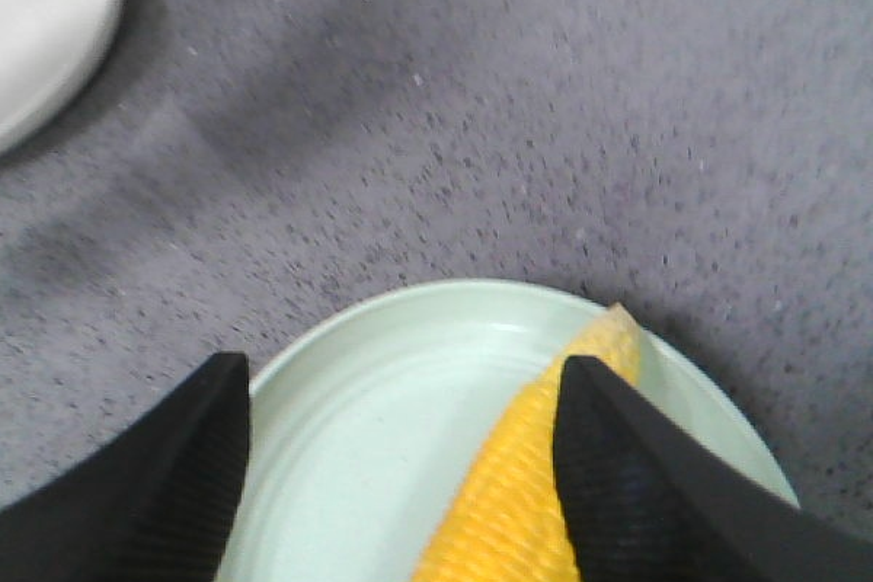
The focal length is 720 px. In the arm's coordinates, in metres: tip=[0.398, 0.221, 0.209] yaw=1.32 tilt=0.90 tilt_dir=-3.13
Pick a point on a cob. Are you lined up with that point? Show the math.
Cob: at (499, 544)
Where the gripper would land if lowered straight down: (508, 491)
Error right in the picture ≈ -0.003 m
Error up in the picture ≈ -0.013 m
Picture right, in the arm's axes = (cos(yaw), sin(yaw)) = (cos(1.32), sin(1.32)) = (0.248, 0.969)
Picture up, in the arm's axes = (-sin(yaw), cos(yaw)) = (-0.969, 0.248)
Move = error right × picture right + error up × picture up = -0.003 × (0.248, 0.969) + (-0.013) × (-0.969, 0.248) = (0.012, -0.006) m
Goal = tip + move = (0.398, 0.221) + (0.012, -0.006) = (0.410, 0.215) m
Length of the move = √(0.012² + (-0.006)²) = 0.013 m
Lined up (within 0.02 m)? 0.013 < 0.02, so yes
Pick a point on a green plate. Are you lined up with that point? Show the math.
Green plate: at (376, 409)
Where the gripper would land if lowered straight down: (508, 491)
Error right in the picture ≈ -0.052 m
Error up in the picture ≈ 0.034 m
Picture right, in the arm's axes = (cos(yaw), sin(yaw)) = (cos(1.32), sin(1.32)) = (0.248, 0.969)
Picture up, in the arm's axes = (-sin(yaw), cos(yaw)) = (-0.969, 0.248)
Move = error right × picture right + error up × picture up = -0.052 × (0.248, 0.969) + 0.034 × (-0.969, 0.248) = (-0.046, -0.042) m
Goal = tip + move = (0.398, 0.221) + (-0.046, -0.042) = (0.352, 0.179) m
Length of the move = √((-0.046)² + (-0.042)²) = 0.062 m
Lined up (within 0.02 m)? 0.062 ≥ 0.02, so no
